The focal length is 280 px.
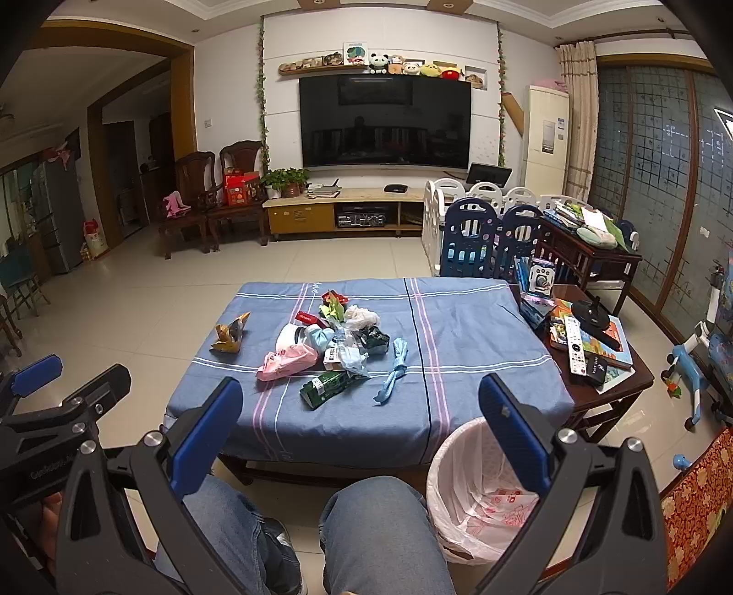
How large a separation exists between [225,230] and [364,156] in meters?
1.700

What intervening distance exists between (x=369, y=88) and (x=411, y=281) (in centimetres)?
231.0

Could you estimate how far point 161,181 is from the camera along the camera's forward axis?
3.557 m

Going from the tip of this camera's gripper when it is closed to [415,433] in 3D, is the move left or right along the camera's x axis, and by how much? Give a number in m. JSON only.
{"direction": "right", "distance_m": 0.093}

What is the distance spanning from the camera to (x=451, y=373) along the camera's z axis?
1.890 ft

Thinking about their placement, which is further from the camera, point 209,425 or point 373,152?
point 373,152

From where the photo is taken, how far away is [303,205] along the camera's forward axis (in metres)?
2.397

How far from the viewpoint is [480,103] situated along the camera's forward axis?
87.00 inches

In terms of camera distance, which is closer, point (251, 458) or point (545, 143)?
point (251, 458)

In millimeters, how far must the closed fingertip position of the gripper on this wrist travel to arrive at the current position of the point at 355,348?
453

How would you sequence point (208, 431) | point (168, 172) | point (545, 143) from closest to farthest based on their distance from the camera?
point (208, 431) → point (545, 143) → point (168, 172)

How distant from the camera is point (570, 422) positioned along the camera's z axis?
526 millimetres

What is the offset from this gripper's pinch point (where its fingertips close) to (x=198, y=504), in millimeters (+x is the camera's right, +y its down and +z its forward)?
(-231, 251, 131)

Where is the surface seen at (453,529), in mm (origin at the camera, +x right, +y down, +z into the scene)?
(131, 339, 291)

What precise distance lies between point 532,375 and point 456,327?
0.773 ft

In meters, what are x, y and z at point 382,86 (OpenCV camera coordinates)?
(0.180, -2.018, 2.148)

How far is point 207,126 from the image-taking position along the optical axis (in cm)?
236.0

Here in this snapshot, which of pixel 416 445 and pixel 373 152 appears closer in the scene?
pixel 416 445

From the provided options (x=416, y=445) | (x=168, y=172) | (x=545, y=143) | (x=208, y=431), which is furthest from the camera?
(x=168, y=172)

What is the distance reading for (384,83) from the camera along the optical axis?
6.973 feet

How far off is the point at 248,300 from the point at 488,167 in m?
2.629

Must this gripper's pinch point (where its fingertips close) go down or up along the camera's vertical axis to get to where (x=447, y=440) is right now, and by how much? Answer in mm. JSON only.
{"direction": "down", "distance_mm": 213}

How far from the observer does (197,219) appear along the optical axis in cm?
237.9

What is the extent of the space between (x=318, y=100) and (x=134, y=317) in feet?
8.249

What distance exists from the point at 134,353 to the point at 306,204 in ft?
6.043

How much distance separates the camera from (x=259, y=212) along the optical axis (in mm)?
2397

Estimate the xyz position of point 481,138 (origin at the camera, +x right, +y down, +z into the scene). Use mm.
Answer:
(1223, -1654, 2413)
